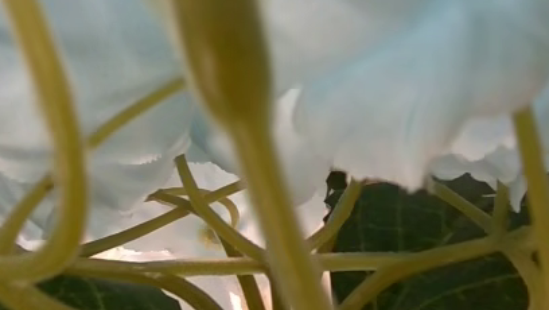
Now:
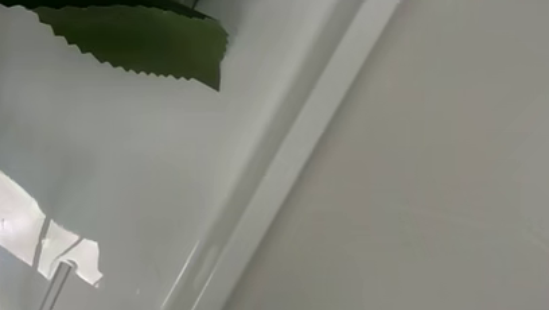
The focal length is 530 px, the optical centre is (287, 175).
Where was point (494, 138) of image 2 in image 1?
out of view
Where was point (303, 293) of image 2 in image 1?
out of view
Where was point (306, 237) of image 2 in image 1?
out of view
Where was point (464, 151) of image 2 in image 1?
out of view
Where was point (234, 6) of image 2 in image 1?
out of view
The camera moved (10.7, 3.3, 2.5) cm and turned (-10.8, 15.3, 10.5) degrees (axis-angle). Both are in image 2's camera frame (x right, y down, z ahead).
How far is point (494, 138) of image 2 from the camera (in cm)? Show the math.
Match in image 1: out of view, so can't triangulate
Estimated depth ≈ 26.2 cm
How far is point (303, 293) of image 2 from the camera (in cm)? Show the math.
Match in image 1: out of view, so can't triangulate
Estimated depth ≈ 28.3 cm
